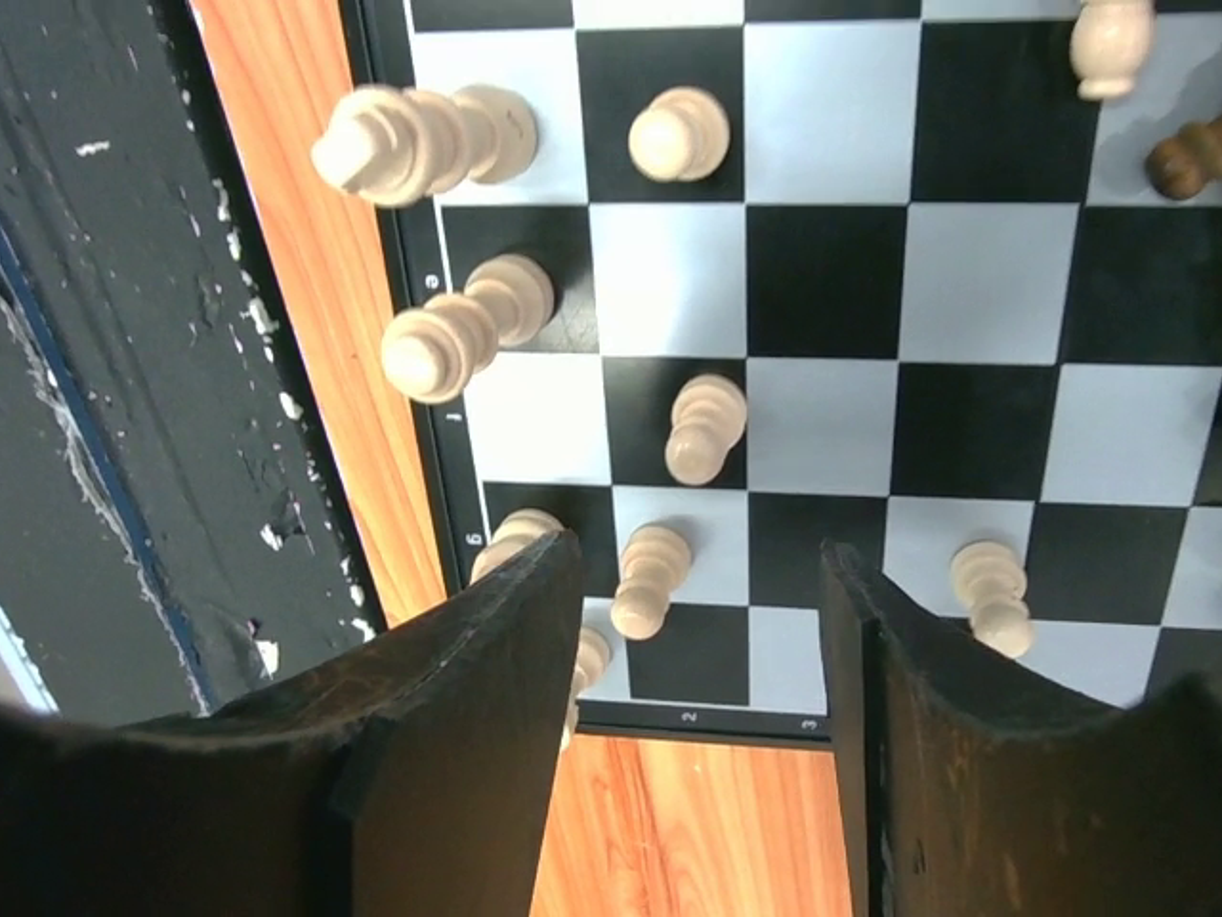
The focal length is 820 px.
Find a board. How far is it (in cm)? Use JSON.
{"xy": [930, 268], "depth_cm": 16.2}
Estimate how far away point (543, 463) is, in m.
0.190
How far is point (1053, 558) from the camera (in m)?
0.185
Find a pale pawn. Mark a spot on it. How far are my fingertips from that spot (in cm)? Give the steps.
Where the fingertips would meet: pixel (696, 553), depth ≈ 14.9 cm
Pale pawn: pixel (447, 335), depth ≈ 13.2 cm
Ahead = object depth − fingertip depth = 13.2 − 14.9 = -1.7 cm
Right of the fingertips ≈ -4.0 cm
Down from the fingertips ≈ -3.7 cm
Straight-line distance = √(ahead² + right² + down²) = √((-1.7)² + (-4.0)² + (-3.7)²) = 5.7 cm
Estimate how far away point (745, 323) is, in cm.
17.1
